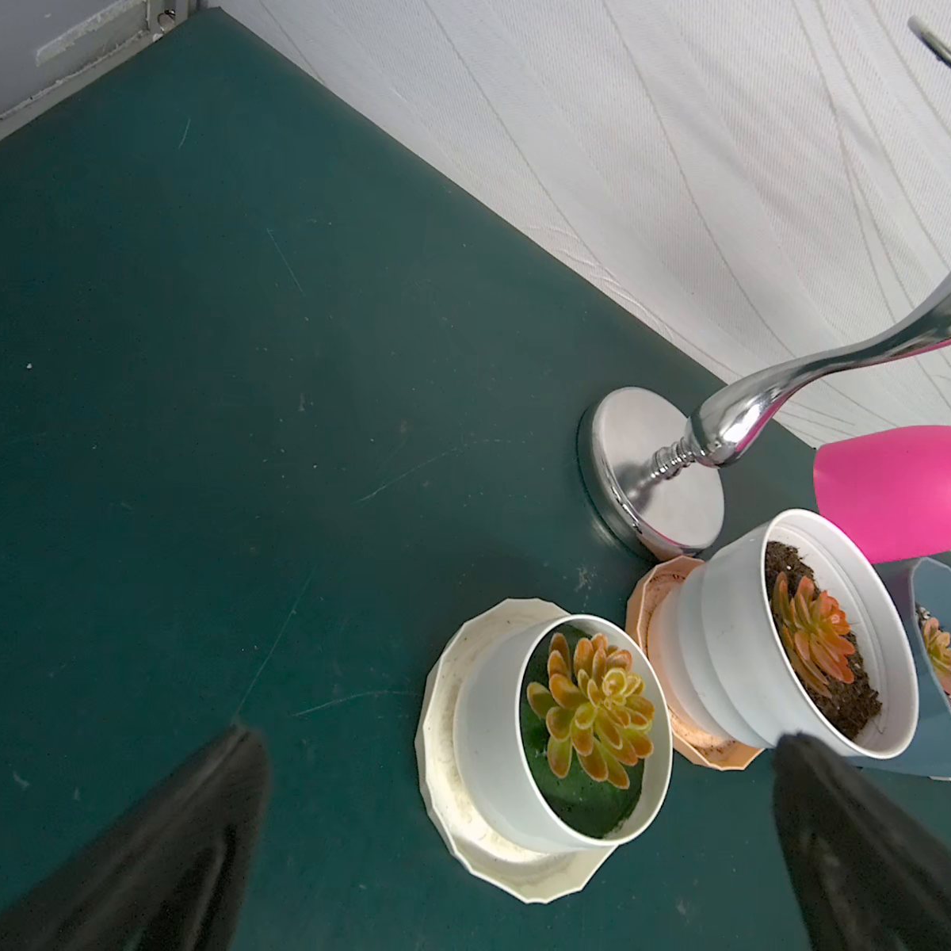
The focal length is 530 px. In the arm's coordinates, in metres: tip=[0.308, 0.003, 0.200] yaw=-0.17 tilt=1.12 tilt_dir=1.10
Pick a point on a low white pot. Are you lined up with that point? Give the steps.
Low white pot: pixel (731, 681)
Spot straight below the gripper: (286, 796)
Offset right in the picture ≈ 0.206 m
Offset up in the picture ≈ 0.053 m
Picture right, in the arm's axes = (cos(yaw), sin(yaw)) = (cos(-0.17), sin(-0.17)) = (0.986, -0.169)
Picture up, in the arm's axes = (-sin(yaw), cos(yaw)) = (0.169, 0.986)
Move = offset right · picture right + offset up · picture up = 0.206 · (0.986, -0.169) + 0.053 · (0.169, 0.986) = (0.212, 0.017) m
Target = tip + move = (0.308, 0.003) + (0.212, 0.017) = (0.520, 0.020) m
Length of the move = √(0.212² + 0.017²) = 0.213 m
Lined up (within 0.02 m)? 0.213 ≥ 0.02, so no
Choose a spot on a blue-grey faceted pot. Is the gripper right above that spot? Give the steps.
Blue-grey faceted pot: pixel (942, 754)
Spot straight below the gripper: (286, 796)
Offset right in the picture ≈ 0.366 m
Offset up in the picture ≈ 0.024 m
Picture right, in the arm's axes = (cos(yaw), sin(yaw)) = (cos(-0.17), sin(-0.17)) = (0.986, -0.169)
Picture up, in the arm's axes = (-sin(yaw), cos(yaw)) = (0.169, 0.986)
Move = offset right · picture right + offset up · picture up = 0.366 · (0.986, -0.169) + 0.024 · (0.169, 0.986) = (0.365, -0.038) m
Target = tip + move = (0.308, 0.003) + (0.365, -0.038) = (0.673, -0.035) m
Length of the move = √(0.365² + (-0.038)²) = 0.367 m
Lined up (within 0.02 m)? 0.367 ≥ 0.02, so no
